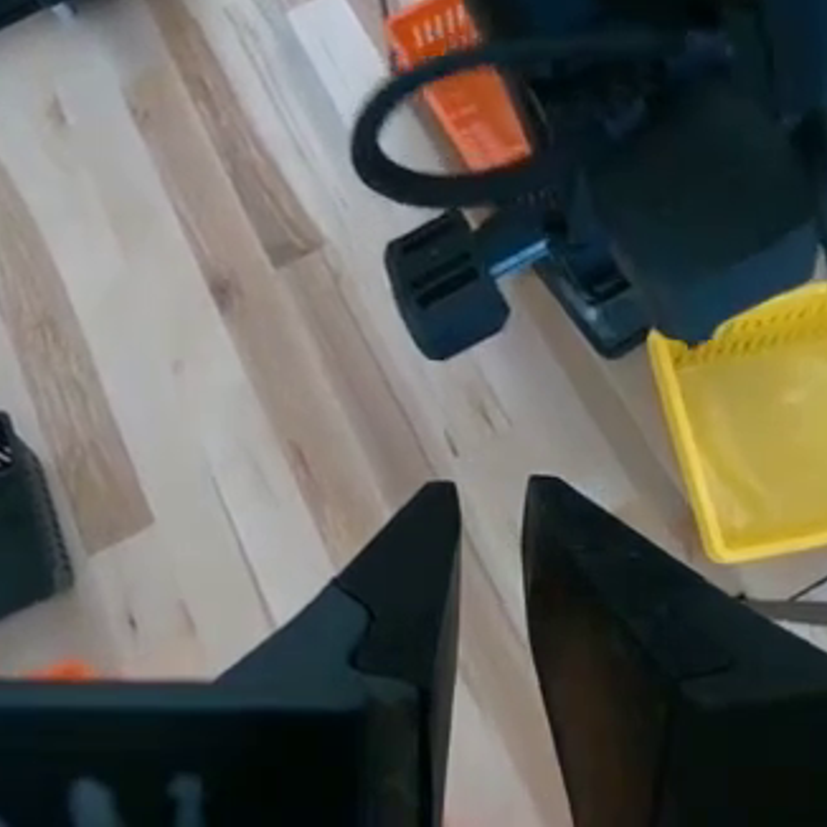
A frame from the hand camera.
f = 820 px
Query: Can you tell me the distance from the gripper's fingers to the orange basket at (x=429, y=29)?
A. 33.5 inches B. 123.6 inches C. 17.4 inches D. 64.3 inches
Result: C
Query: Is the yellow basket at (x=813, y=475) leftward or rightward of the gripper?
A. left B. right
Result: B
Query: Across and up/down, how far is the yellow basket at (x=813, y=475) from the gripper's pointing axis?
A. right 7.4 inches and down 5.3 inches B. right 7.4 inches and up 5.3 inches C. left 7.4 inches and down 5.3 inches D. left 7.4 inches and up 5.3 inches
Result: A
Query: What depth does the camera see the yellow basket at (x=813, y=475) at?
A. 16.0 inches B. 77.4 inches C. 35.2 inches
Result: A
